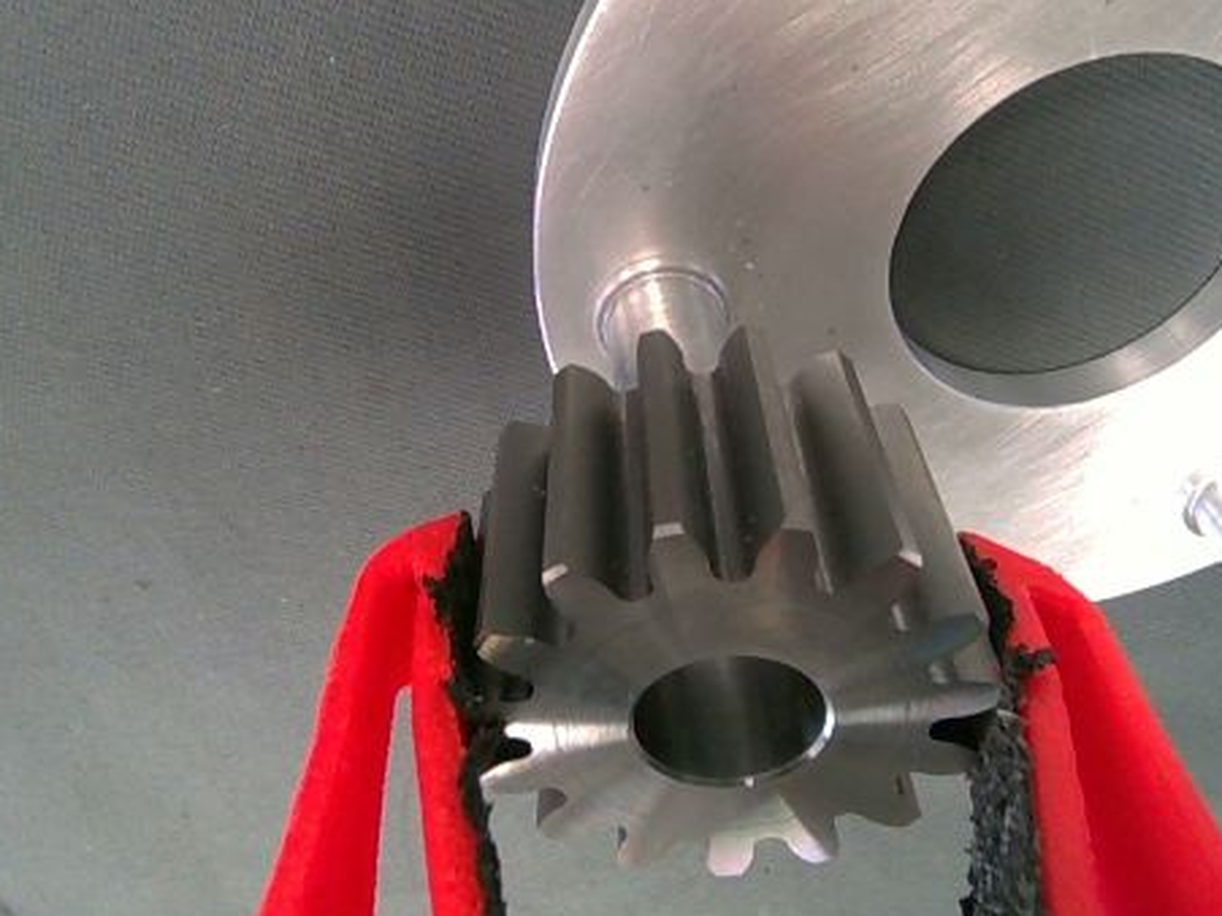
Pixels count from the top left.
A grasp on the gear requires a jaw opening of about 1.5 inches.
